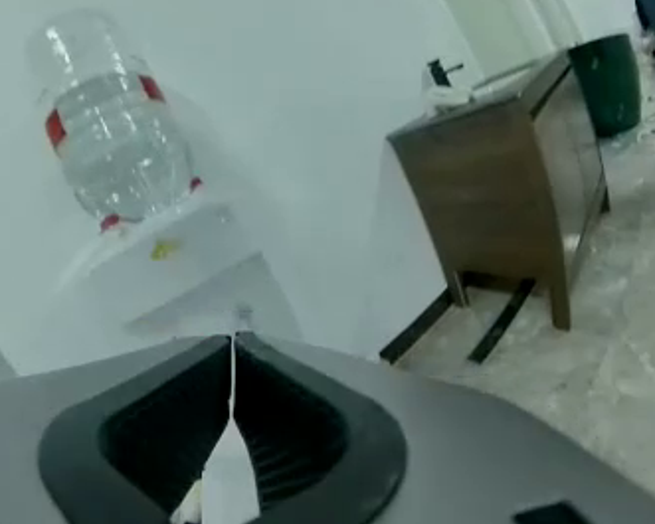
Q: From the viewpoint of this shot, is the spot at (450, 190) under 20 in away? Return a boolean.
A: False
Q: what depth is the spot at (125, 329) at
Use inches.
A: About 15.3 in
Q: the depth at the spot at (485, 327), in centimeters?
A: About 111.5 cm
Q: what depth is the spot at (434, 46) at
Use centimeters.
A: About 114.5 cm
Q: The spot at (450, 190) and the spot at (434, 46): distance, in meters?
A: About 0.725 m
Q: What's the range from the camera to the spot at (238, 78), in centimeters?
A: About 72.2 cm
